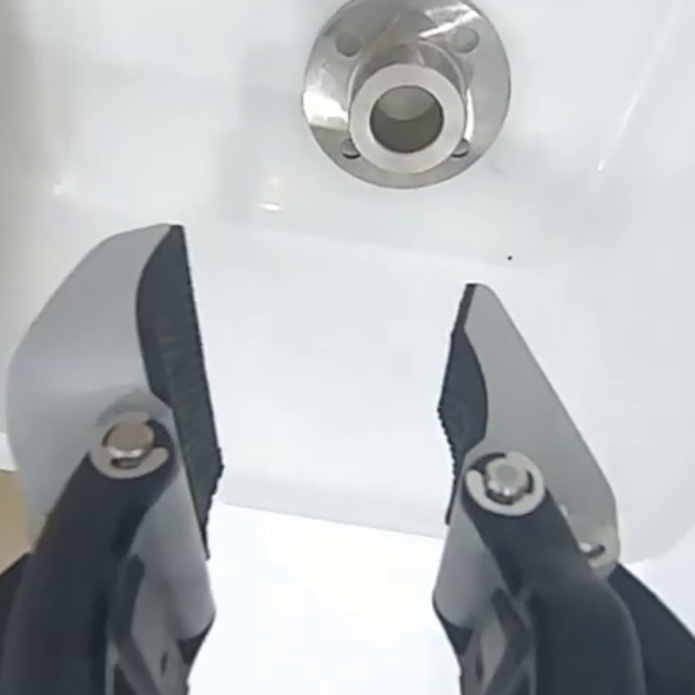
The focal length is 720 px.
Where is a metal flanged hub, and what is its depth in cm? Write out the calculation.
Position in the image: (406, 84)
Endpoints: (305, 84), (509, 84)
Size in the image = 509 - 305 = 204 px
Actual size ≈ 5.4 cm
Depth = focal length · actual size / size in the image = 720 · 5.4 / 204 = 19.1 cm
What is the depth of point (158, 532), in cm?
8.5
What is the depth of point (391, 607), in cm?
37.4
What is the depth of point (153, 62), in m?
0.201
